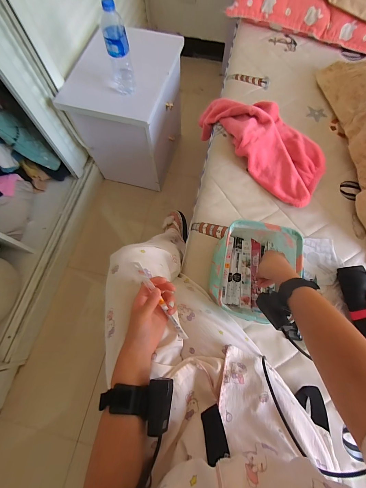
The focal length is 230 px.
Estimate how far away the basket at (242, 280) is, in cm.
52.9
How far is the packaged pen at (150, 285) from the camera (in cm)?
38.8
